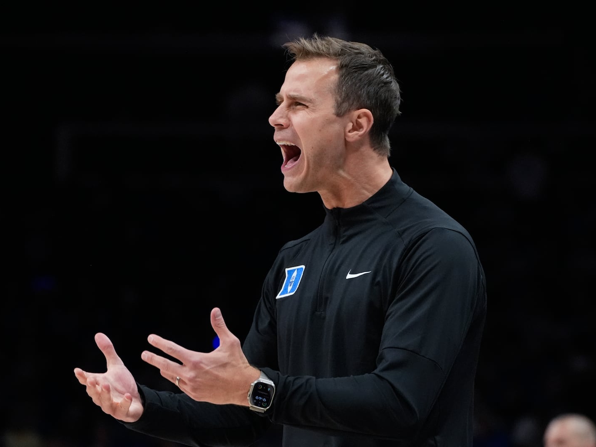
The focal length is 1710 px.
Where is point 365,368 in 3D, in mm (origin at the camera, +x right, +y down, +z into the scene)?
(187, 405, 4771)

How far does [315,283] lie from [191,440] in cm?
69

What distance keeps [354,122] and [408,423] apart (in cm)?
139

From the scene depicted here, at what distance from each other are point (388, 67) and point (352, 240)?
69 centimetres

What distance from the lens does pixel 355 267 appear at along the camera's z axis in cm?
501

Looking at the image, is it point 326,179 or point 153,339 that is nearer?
point 153,339

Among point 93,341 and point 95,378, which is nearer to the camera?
point 95,378

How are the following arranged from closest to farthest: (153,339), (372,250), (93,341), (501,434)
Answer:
(153,339) → (372,250) → (501,434) → (93,341)

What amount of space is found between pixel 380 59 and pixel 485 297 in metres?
0.99

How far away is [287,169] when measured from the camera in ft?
18.1

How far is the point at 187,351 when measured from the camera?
4186mm

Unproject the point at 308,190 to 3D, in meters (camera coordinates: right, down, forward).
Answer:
(0.04, -0.11, 5.53)

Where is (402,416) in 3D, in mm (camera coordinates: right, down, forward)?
(258, 476, 4232)

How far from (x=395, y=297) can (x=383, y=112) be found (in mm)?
938

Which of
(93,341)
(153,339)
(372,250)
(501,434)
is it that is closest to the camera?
(153,339)

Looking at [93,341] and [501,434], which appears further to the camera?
[93,341]

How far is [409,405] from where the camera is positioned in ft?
14.0

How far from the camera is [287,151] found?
223 inches

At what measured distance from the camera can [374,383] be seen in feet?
14.0

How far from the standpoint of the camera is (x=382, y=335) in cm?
457

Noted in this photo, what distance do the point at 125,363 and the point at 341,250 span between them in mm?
13718

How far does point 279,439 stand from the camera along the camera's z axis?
16.6 m

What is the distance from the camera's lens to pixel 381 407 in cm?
421
